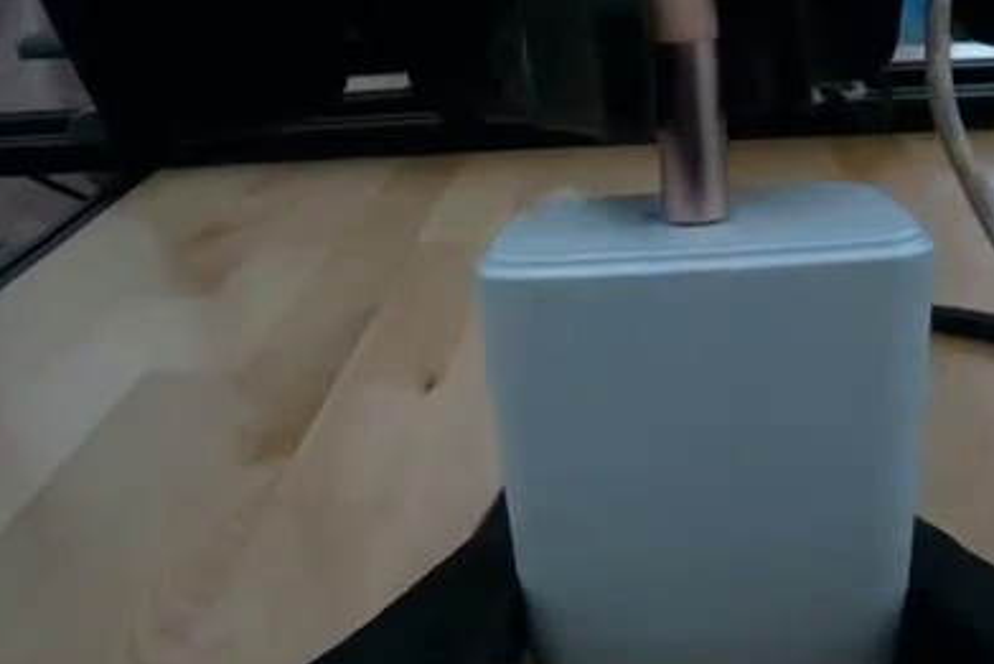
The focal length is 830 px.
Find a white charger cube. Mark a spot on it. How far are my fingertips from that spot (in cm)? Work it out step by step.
Where the fingertips would meet: at (696, 539), depth ≈ 10.9 cm
White charger cube: at (713, 446), depth ≈ 7.2 cm
Forward = object depth - fingertip depth = 7.2 - 10.9 = -3.7 cm
Right of the fingertips ≈ -0.2 cm
Down from the fingertips ≈ -1.4 cm
Straight-line distance = √(forward² + right² + down²) = √((-3.7)² + (-0.2)² + (-1.4)²) = 4.0 cm
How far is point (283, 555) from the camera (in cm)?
23.9
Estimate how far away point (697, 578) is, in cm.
7.8
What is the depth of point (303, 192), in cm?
45.4
